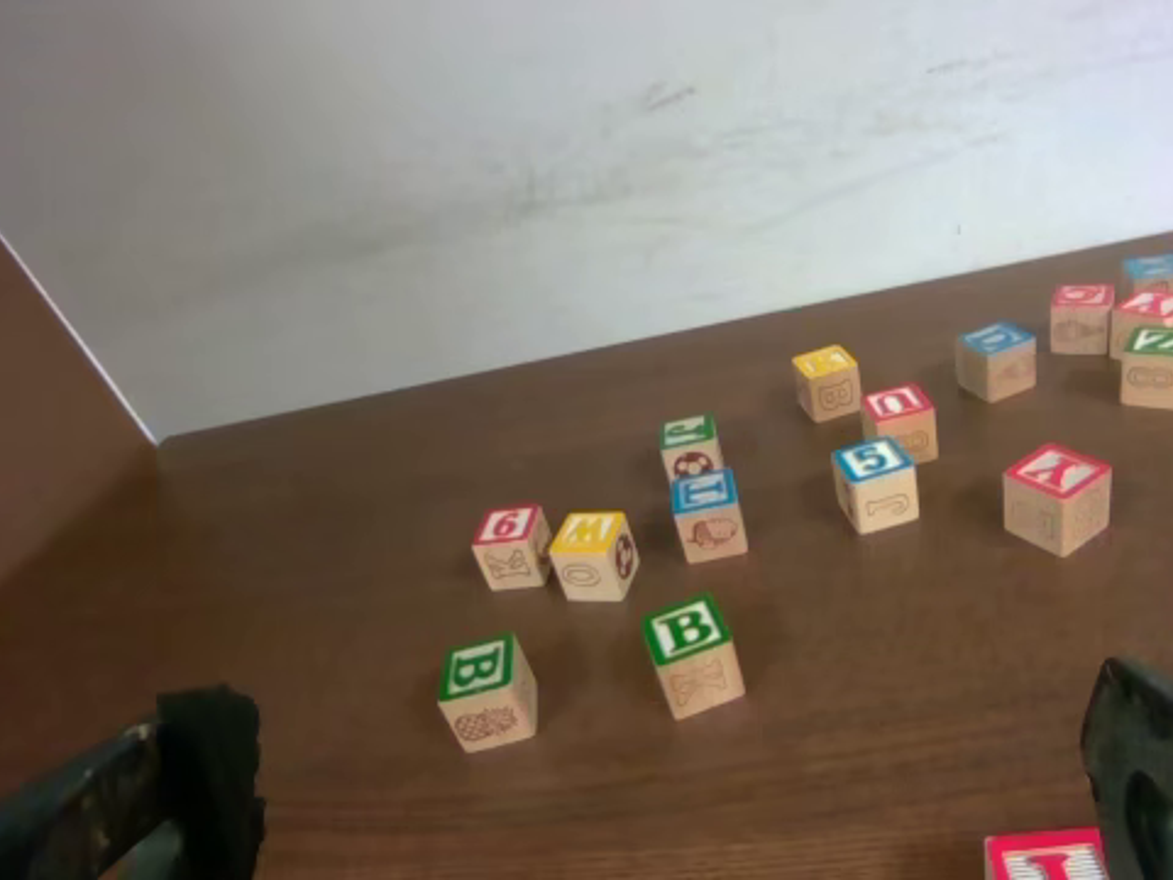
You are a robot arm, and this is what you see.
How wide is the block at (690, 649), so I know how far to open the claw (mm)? Around 30 millimetres.
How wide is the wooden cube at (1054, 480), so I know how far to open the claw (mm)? Around 47 millimetres.
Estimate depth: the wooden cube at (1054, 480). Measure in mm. Around 324 millimetres.
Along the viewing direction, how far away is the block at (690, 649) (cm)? Around 29.5 centimetres.
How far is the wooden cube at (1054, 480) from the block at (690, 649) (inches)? Around 6.5 inches.
